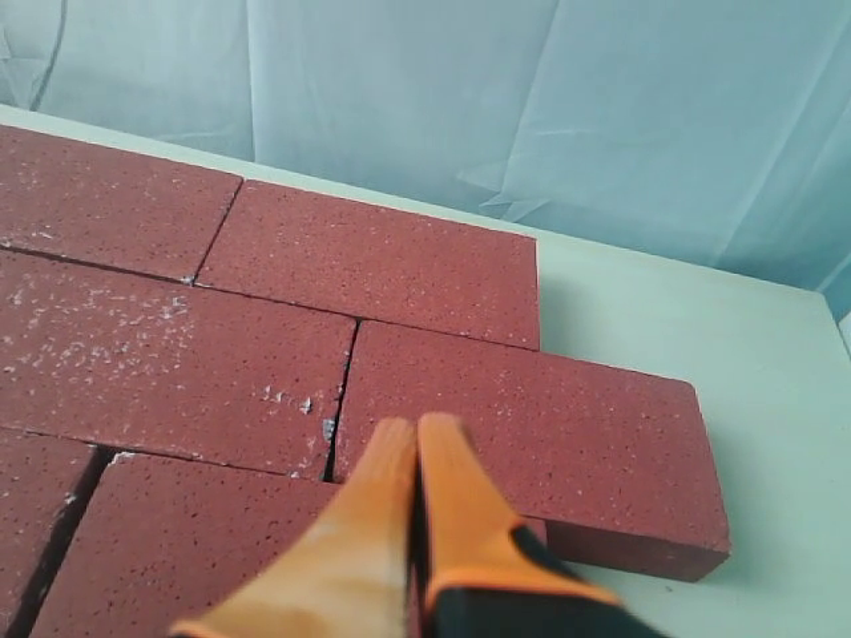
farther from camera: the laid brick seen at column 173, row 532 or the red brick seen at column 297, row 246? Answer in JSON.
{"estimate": "red brick"}
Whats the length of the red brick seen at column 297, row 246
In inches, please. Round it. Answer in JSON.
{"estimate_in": 9}
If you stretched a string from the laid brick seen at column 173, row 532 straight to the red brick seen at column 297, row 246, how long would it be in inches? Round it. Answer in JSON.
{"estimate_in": 8}
